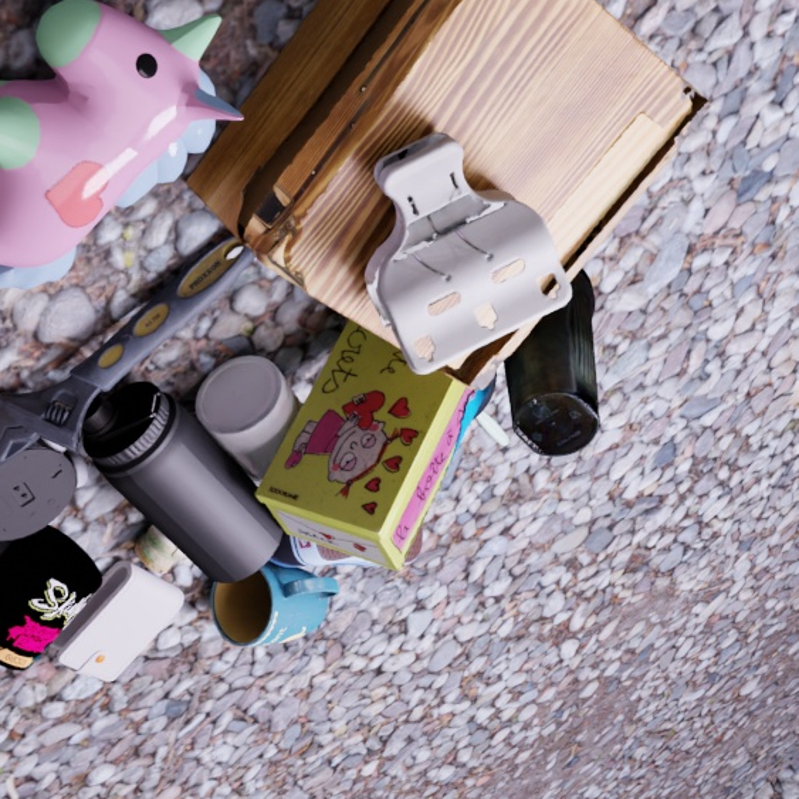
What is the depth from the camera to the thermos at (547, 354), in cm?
115.4
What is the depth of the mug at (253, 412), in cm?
112.6
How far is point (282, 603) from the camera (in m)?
1.253
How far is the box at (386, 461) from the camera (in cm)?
108.8
